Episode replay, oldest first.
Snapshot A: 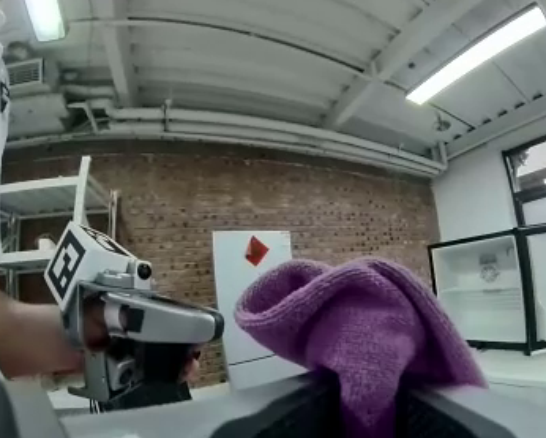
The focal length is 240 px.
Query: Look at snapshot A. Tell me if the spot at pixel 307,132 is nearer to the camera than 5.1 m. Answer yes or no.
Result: Yes.
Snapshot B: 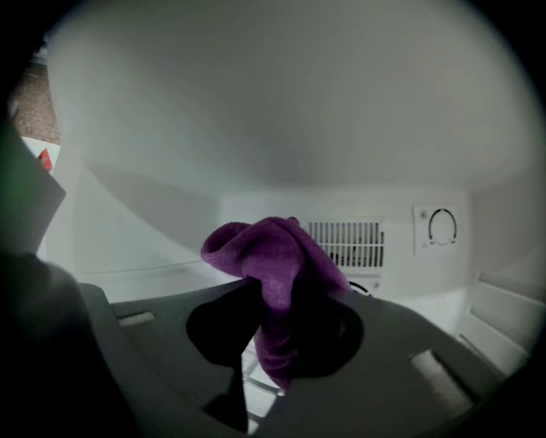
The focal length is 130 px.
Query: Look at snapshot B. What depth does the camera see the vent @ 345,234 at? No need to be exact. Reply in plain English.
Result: Maybe 0.1 m.
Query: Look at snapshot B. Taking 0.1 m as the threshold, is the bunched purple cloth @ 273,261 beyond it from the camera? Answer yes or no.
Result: No.
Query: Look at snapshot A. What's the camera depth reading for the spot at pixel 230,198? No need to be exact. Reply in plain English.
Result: It's 2.2 m away.
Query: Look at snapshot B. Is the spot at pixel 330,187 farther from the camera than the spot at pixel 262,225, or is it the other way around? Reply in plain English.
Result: The spot at pixel 330,187 lies farther out.
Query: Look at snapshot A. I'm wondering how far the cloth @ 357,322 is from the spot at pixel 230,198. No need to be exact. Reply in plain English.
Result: 2.2 m
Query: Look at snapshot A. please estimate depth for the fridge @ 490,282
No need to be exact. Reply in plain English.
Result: It's about 0.6 m away.
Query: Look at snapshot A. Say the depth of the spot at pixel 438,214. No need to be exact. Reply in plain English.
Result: Close to 2.7 m.
